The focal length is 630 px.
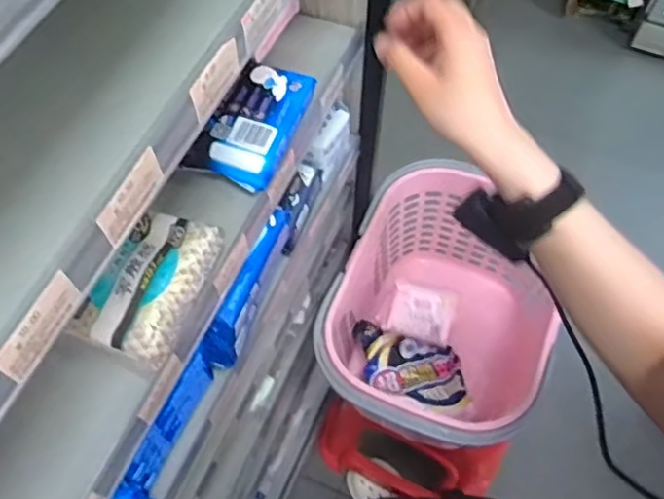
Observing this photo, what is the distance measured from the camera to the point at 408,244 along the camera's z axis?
1132 millimetres

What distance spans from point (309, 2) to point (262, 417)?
57.9cm

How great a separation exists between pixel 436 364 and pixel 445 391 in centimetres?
5.8

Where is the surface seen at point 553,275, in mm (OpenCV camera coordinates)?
(172, 20, 492)

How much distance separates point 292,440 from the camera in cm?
130.6

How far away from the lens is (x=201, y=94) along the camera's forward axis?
396mm

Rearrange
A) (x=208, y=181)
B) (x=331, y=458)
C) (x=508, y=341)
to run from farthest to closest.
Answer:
1. (x=331, y=458)
2. (x=508, y=341)
3. (x=208, y=181)

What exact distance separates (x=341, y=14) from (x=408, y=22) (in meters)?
0.215

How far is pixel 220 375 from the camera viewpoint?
2.223ft

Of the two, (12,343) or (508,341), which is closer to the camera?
(12,343)

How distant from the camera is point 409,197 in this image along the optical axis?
1.040 m

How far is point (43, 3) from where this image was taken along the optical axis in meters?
0.260

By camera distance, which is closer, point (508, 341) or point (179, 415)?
point (179, 415)

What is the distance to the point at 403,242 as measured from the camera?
1.123m

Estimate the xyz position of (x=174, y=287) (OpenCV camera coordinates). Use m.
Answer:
(-0.126, 0.031, 0.509)

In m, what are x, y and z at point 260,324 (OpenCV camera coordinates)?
(-0.081, 0.084, 0.716)

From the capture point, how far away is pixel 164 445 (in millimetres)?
613

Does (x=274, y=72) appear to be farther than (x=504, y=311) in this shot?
No

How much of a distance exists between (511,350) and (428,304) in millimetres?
242

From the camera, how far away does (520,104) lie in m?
2.566

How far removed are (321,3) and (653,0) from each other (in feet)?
5.615

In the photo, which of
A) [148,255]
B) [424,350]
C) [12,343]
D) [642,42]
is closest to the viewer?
[12,343]
